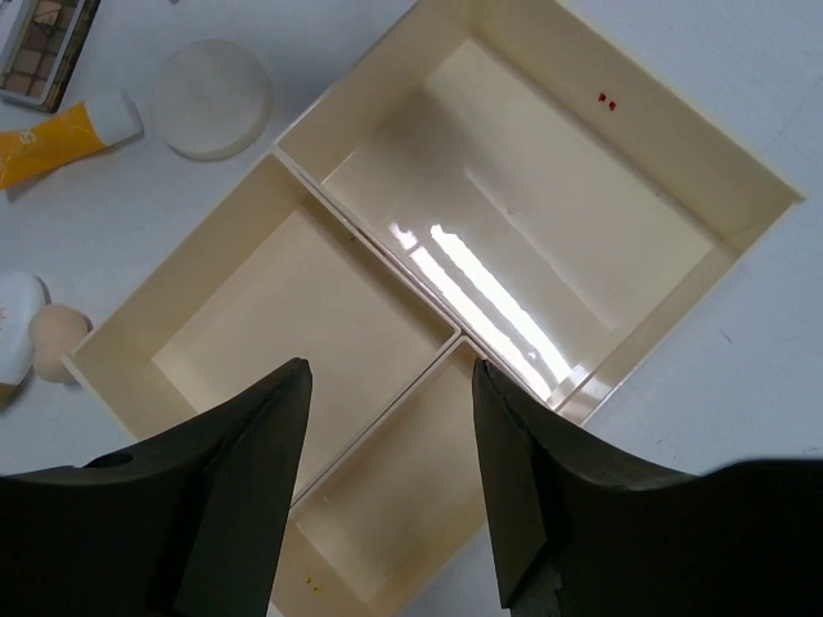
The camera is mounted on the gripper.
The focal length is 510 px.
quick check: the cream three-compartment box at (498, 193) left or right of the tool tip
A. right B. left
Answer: A. right
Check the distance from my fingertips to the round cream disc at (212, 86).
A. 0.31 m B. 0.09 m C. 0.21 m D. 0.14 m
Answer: A. 0.31 m
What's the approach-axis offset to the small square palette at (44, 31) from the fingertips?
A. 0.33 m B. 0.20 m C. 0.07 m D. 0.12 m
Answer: A. 0.33 m
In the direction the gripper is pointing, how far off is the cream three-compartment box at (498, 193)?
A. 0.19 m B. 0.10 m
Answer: A. 0.19 m
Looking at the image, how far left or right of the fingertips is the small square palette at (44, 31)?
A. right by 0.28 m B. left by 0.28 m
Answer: B. left by 0.28 m
